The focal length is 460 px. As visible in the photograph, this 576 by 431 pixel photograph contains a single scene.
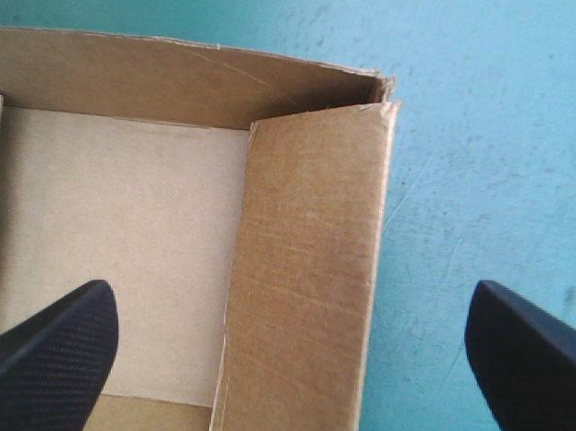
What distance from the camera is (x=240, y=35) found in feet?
0.935

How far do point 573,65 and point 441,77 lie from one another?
0.256ft

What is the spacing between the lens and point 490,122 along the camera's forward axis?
27.8 cm

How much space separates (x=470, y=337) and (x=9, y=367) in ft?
0.342

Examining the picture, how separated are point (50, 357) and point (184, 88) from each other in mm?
157

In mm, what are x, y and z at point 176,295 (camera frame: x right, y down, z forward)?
(-71, 51, 292)

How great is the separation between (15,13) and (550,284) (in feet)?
1.237

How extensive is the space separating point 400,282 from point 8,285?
247 millimetres

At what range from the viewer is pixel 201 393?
0.292m

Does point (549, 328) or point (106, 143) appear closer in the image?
point (549, 328)

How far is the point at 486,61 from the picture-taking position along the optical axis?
0.909 feet

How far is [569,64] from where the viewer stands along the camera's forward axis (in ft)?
0.900

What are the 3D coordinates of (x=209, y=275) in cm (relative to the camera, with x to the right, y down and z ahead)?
(-5.0, 3.8, 29.1)

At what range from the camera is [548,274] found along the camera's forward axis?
27.9cm

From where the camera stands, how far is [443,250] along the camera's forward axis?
0.928 ft

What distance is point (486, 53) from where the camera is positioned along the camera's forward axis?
0.908 feet

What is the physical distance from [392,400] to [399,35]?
0.735 feet

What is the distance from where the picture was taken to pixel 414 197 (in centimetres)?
28.3

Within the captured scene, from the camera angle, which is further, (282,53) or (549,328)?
(282,53)

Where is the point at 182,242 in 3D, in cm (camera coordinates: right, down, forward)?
(-6.7, 1.7, 29.1)
